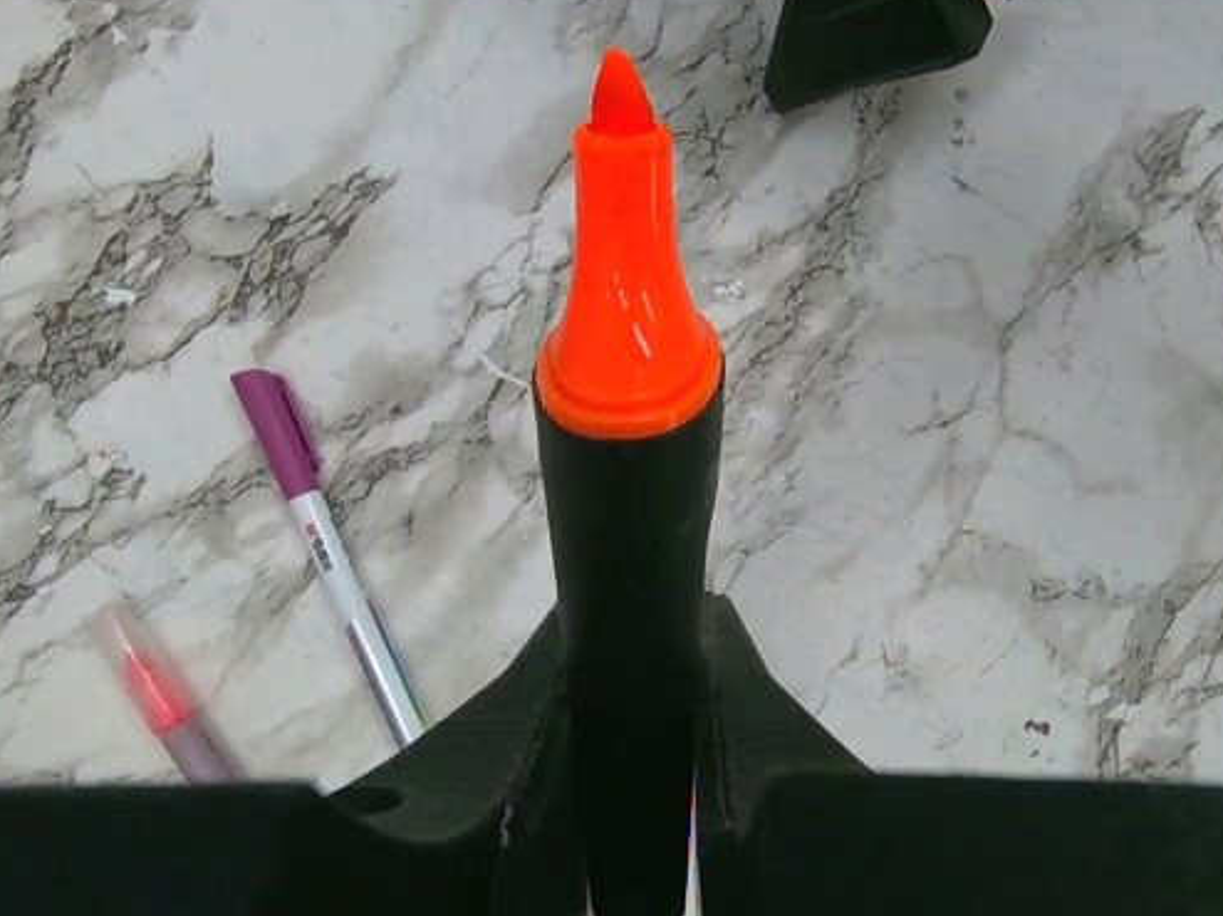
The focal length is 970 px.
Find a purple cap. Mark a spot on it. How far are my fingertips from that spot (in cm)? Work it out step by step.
Where the fingertips would meet: pixel (649, 615), depth: about 14.9 cm
Purple cap: pixel (266, 394), depth: about 29.0 cm
Forward = object depth - fingertip depth = 29.0 - 14.9 = 14.1 cm
Right of the fingertips: about -12.2 cm
Down from the fingertips: about -4.8 cm
Straight-line distance = sqrt(forward^2 + right^2 + down^2) = sqrt(14.1^2 + (-12.2)^2 + (-4.8)^2) = 19.3 cm
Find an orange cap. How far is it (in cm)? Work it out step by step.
Location: (632, 362)
Edge pixels: (618, 439), (668, 133)
Apparent span = sqrt((668 - 618)^2 + (439 - 133)^2) = 310 px
Physical span: about 2.5 cm
Depth = focal length * physical span / apparent span = 970 * 2.5 / 310 = 7.8 cm
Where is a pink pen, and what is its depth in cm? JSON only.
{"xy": [149, 677], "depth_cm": 27.9}
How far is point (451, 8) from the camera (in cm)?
32.8
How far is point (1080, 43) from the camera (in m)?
0.371
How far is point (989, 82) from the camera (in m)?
0.362
